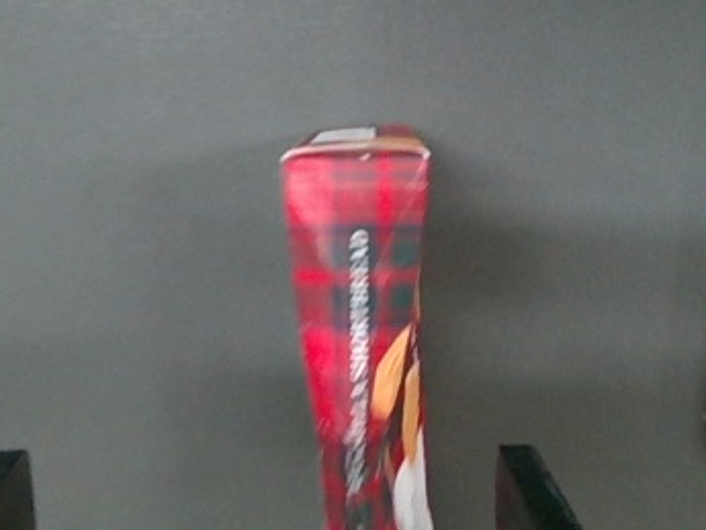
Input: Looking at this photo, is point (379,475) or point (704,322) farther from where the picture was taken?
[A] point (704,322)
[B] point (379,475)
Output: [A]
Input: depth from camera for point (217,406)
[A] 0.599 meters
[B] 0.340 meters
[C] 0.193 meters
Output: [B]
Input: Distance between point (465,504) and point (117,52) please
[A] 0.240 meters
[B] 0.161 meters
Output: [A]
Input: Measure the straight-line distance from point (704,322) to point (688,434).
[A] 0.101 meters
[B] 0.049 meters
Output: [B]
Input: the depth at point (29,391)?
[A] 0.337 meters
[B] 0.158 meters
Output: [A]
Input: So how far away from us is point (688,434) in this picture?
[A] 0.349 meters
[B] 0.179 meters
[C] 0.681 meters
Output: [A]
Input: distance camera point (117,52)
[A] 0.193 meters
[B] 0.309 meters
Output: [B]
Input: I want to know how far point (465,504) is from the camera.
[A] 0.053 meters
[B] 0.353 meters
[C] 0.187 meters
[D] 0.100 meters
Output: [B]
